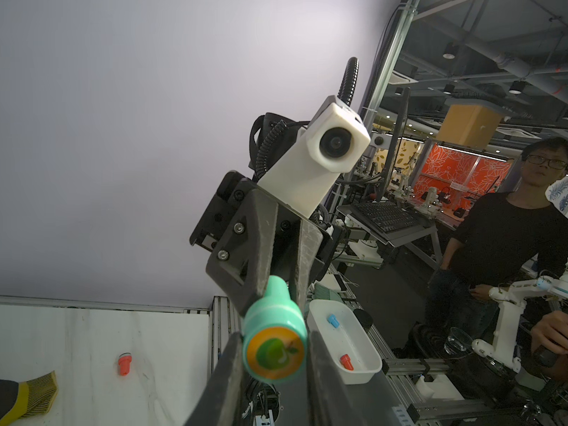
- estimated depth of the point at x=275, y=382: 4 in
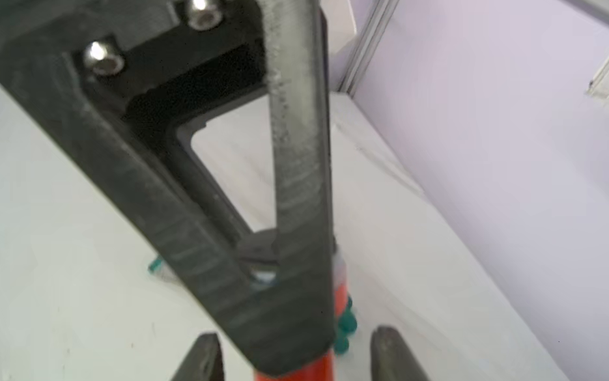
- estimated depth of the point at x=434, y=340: 22 in
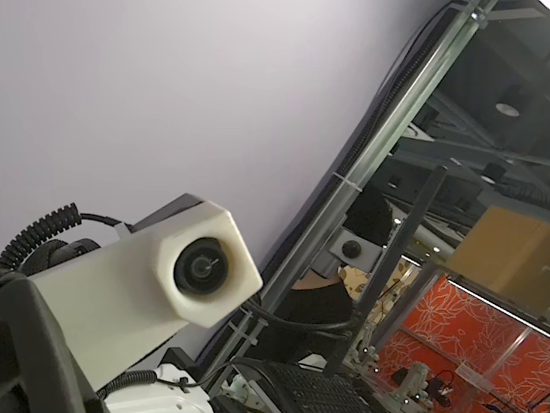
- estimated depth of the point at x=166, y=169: 26 in
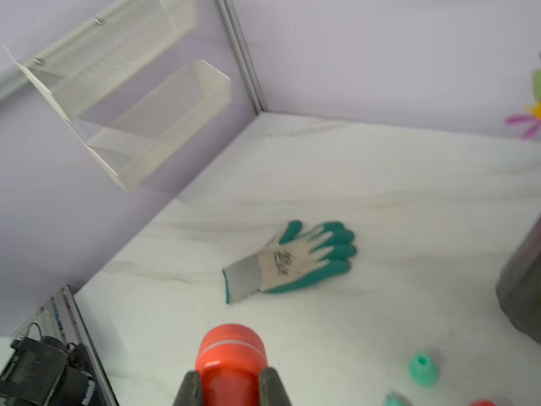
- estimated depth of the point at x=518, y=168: 20 in
